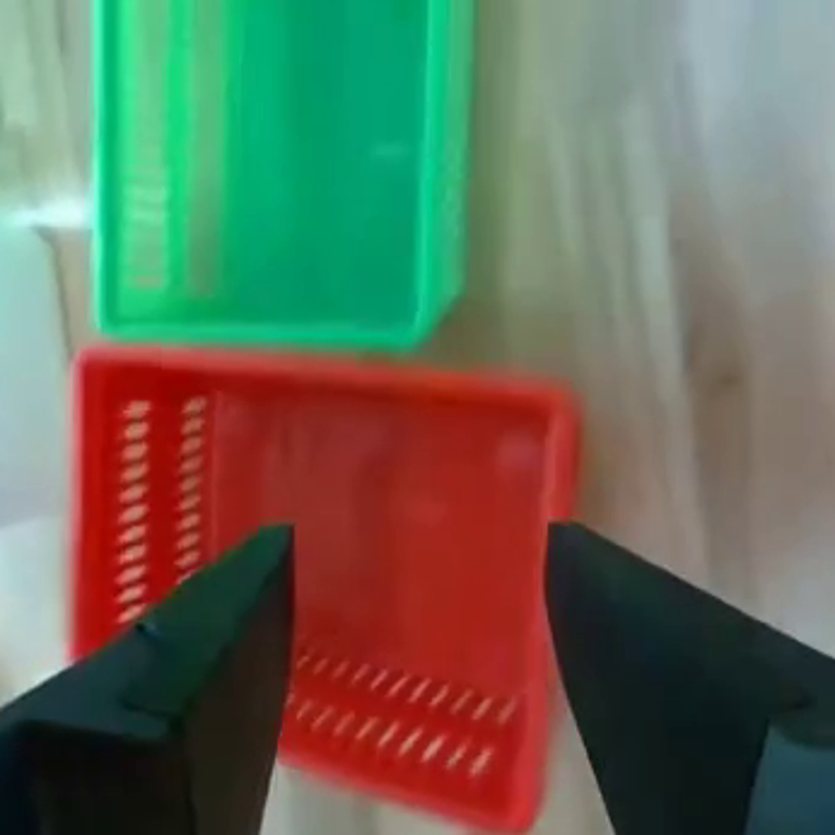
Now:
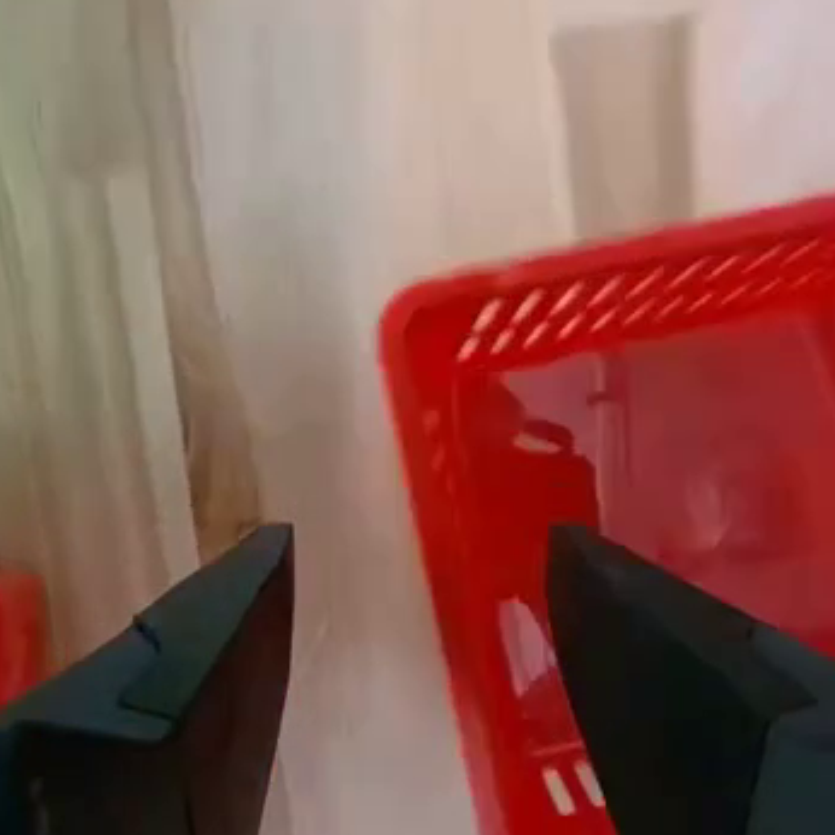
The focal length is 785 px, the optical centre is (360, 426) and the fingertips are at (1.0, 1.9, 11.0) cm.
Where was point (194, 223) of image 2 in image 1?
[690, 127]
